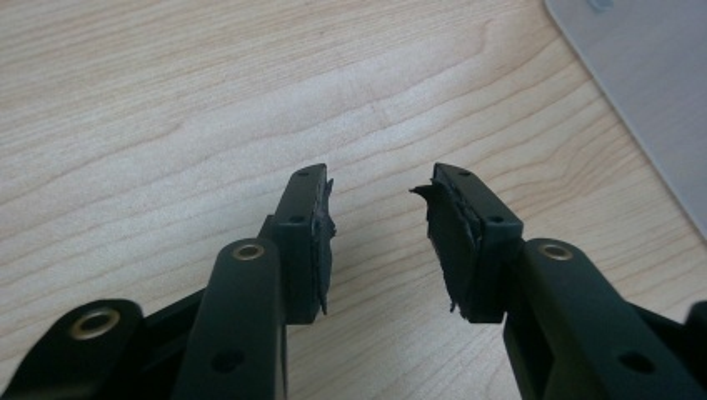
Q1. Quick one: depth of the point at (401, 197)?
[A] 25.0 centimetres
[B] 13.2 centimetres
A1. [B]

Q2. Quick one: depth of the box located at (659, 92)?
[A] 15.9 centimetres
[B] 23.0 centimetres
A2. [A]

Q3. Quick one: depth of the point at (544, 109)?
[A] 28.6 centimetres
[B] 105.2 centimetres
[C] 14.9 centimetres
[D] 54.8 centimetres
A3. [C]

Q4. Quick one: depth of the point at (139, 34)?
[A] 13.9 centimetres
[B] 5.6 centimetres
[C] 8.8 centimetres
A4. [A]

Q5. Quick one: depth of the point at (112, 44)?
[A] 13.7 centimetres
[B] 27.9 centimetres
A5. [A]

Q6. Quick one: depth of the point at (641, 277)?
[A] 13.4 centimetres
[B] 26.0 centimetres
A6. [A]

